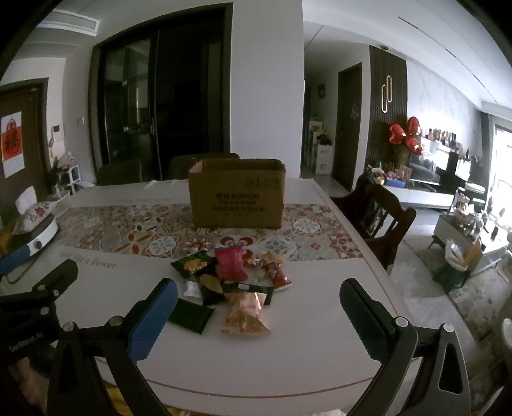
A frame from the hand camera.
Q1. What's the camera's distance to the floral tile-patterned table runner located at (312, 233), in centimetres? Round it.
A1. around 49 centimetres

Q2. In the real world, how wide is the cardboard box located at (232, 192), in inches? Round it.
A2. around 9 inches

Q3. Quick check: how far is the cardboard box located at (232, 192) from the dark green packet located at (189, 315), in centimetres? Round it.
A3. around 29 centimetres

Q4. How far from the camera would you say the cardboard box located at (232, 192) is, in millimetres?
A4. around 453 millimetres

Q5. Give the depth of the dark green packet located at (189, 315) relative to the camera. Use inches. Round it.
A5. around 10 inches

